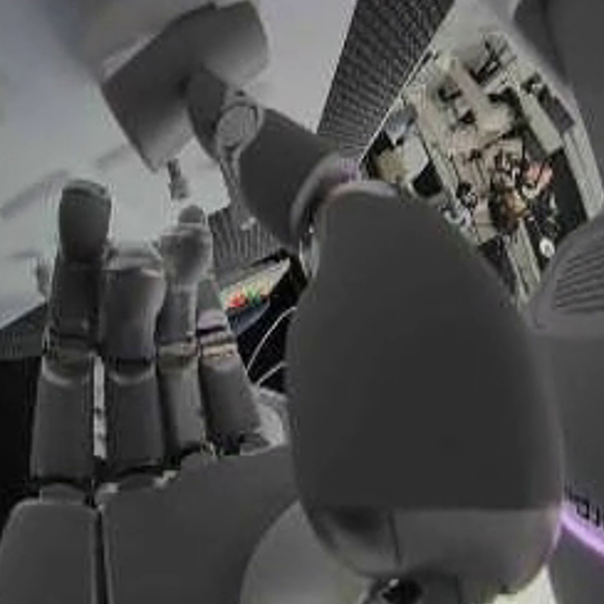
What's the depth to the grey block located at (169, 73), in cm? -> 9.5
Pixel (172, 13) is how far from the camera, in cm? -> 9.3
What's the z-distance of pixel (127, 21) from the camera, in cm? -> 9.3
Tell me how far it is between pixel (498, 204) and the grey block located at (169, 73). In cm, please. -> 285.1
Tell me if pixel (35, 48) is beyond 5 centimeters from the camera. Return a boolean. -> true
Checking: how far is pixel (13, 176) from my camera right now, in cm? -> 12.7
